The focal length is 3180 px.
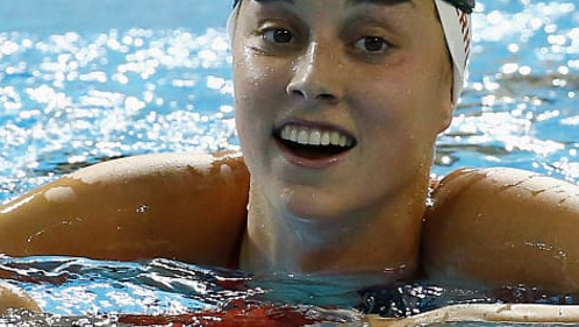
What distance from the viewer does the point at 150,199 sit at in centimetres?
774

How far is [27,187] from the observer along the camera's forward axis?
10.0m

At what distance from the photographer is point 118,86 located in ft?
43.7

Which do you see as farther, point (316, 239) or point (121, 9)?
point (121, 9)

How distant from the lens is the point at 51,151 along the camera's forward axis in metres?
11.1

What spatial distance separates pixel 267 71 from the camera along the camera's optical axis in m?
6.69

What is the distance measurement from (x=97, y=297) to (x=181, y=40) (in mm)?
7893

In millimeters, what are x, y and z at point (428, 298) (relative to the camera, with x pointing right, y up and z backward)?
(308, -299, -7038)

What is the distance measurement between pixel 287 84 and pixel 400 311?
0.58m

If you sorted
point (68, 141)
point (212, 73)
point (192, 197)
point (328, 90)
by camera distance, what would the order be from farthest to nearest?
point (212, 73)
point (68, 141)
point (192, 197)
point (328, 90)

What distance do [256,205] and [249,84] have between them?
0.76m

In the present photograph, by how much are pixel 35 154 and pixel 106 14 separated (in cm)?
479

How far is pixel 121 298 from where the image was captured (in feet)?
23.2

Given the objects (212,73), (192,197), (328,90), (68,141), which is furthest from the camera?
(212,73)

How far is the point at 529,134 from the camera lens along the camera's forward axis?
11.8 meters

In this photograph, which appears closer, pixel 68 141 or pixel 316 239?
pixel 316 239

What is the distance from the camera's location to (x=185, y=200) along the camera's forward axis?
782 centimetres

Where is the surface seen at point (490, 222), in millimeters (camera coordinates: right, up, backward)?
(454, -134, -7186)

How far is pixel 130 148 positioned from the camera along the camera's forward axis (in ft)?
37.7

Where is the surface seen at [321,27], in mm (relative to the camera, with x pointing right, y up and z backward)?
(67, 285, -6666)

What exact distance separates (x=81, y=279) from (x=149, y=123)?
16.2ft

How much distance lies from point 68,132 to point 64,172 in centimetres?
126

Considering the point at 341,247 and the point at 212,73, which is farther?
the point at 212,73
